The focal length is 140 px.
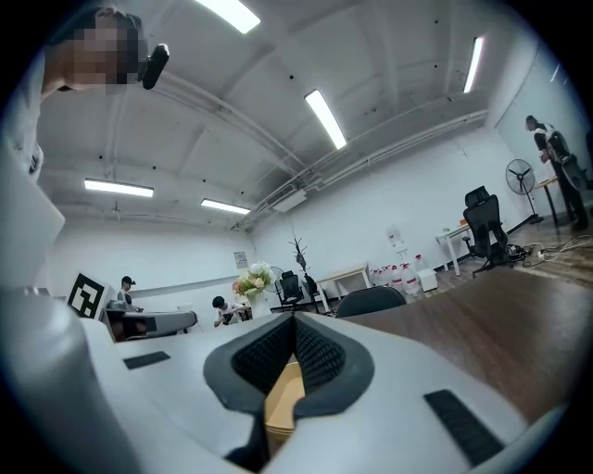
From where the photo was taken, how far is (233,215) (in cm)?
386.0

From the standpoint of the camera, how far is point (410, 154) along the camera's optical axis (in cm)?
228.3

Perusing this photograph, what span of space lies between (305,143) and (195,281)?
3.969 meters

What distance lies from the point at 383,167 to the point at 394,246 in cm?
180.8

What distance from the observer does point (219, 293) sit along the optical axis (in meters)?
3.188

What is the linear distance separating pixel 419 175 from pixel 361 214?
1550 mm

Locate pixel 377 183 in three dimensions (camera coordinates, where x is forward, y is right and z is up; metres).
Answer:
(2.735, 1.815, 1.321)

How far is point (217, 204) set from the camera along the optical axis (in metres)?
2.491

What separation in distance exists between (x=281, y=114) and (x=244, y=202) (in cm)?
237.8

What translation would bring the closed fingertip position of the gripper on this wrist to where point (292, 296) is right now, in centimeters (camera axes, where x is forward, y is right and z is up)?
(316.7, -9.0, -126.1)

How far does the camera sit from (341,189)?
10.513ft

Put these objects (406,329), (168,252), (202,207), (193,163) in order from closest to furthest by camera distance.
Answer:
(406,329)
(193,163)
(168,252)
(202,207)

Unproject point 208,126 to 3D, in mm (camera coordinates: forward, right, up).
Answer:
(1467, -1255, 1676)

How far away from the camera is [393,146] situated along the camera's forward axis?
2.084 meters

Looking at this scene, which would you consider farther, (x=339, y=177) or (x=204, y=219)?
(x=204, y=219)

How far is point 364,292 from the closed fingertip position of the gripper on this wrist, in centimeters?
84.3

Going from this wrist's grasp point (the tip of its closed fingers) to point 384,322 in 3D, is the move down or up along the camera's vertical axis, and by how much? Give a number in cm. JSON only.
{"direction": "down", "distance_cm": 21.8}

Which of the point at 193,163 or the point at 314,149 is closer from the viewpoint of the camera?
the point at 193,163

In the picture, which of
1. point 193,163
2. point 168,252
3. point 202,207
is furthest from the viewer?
point 202,207

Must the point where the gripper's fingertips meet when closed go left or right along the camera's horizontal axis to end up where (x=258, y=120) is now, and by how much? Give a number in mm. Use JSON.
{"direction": "left", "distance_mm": 621}

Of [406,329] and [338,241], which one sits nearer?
[406,329]

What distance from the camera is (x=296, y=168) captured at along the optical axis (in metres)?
3.153

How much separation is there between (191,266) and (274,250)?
7.596ft

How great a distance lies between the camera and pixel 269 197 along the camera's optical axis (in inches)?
127.10

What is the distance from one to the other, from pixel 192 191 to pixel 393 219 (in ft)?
14.238

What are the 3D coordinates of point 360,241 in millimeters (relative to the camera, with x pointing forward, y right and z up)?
(2919, 1422, 35)

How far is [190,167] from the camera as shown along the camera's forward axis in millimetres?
2043
